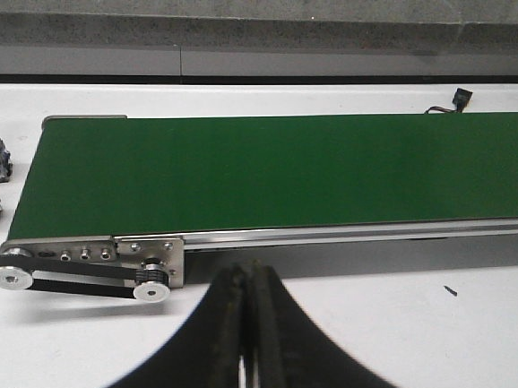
Distance from the fingertips to the green conveyor belt: 29.3 cm.
